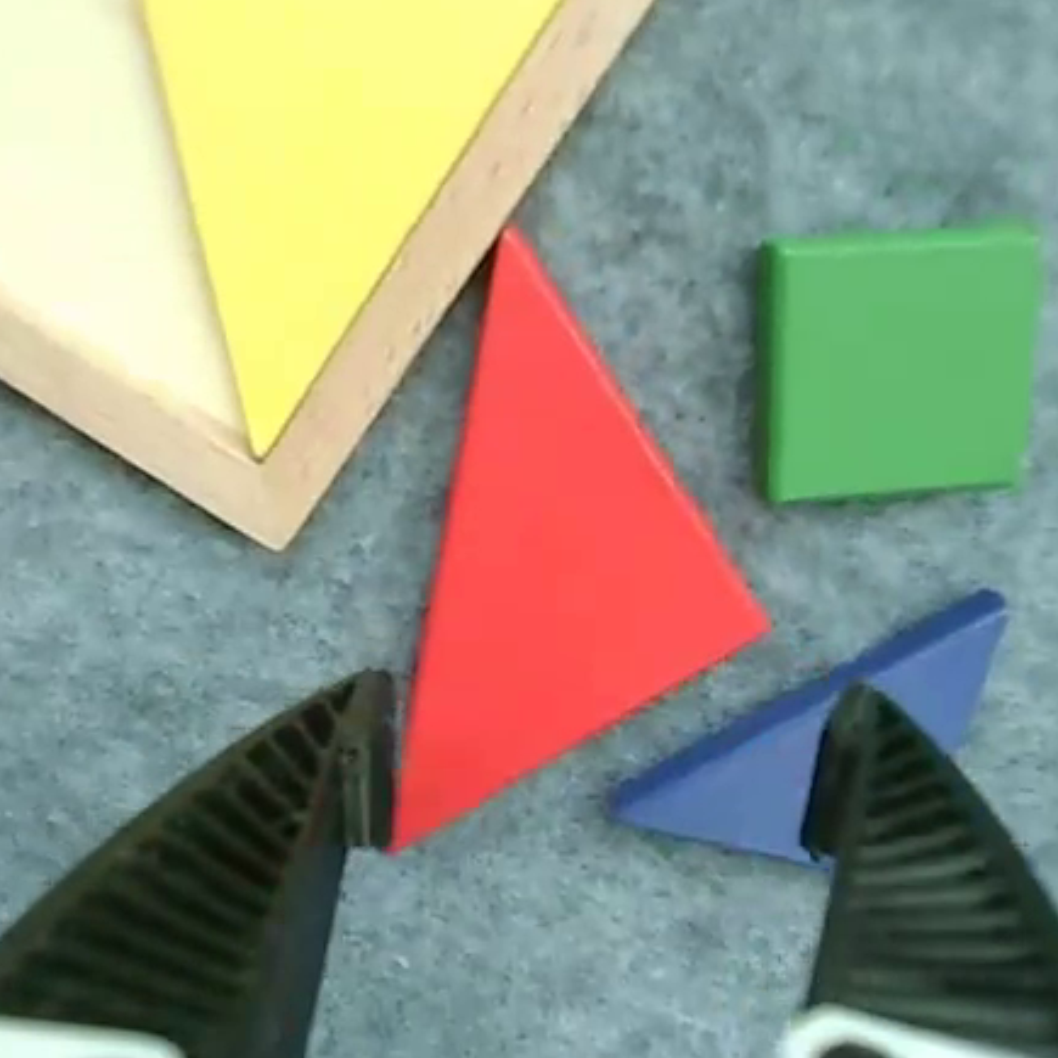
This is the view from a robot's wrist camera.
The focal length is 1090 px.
Can you estimate how far the dark blue triangle located at (x=735, y=789) is from the green square located at (x=896, y=336)?
A. 69 mm B. 35 mm C. 17 mm
Answer: A.
Along the viewing direction, how far away is the dark blue triangle located at (x=735, y=789)?
A. 162 mm B. 76 mm
Answer: A.
Exceeds 50 mm in width: the green square?
A. No B. Yes
Answer: A.
